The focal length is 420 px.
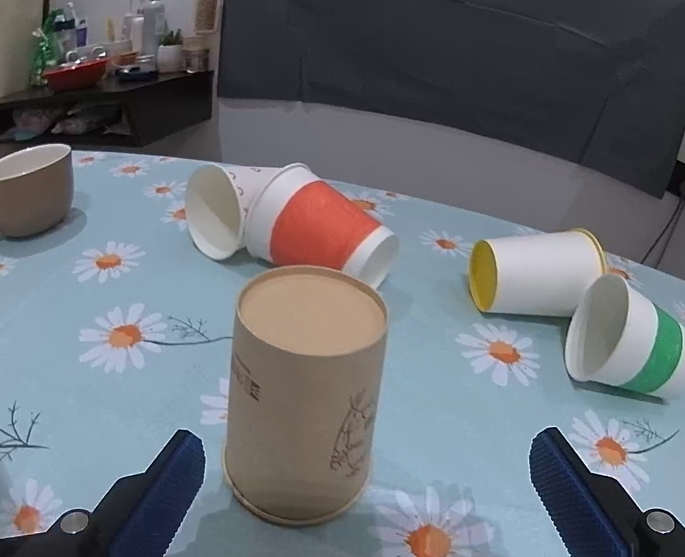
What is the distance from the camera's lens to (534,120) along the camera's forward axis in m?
0.835

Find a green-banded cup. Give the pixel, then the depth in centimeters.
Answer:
[631, 342], 20.5 centimeters

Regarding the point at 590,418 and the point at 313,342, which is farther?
the point at 590,418

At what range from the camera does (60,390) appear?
19.0 centimetres

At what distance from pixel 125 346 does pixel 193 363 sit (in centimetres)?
4.7

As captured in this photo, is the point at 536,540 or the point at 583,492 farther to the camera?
the point at 536,540

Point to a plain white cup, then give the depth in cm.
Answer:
(216, 211), 31.1 cm

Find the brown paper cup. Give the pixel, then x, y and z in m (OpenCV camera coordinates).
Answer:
(305, 390), at (-0.011, 0.033, 0.123)

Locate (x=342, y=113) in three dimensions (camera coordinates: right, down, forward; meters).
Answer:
(-0.003, -0.390, 0.945)

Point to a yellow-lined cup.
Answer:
(535, 273)

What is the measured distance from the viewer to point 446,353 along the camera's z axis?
0.257 meters

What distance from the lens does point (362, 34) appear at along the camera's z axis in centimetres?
83.9

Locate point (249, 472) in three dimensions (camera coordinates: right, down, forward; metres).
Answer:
(-0.036, 0.074, 0.148)

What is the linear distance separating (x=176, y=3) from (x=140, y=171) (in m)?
0.731

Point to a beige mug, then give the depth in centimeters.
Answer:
[30,190], 29.3 centimeters

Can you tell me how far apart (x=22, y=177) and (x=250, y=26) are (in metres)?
0.805

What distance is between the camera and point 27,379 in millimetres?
191

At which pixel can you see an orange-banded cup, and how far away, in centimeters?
(322, 228), 27.0 centimeters

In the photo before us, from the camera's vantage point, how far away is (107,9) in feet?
2.892

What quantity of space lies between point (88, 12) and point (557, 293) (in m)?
1.347

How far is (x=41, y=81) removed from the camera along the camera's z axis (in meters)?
0.907

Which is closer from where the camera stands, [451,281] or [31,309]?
[31,309]

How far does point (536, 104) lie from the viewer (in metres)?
0.816
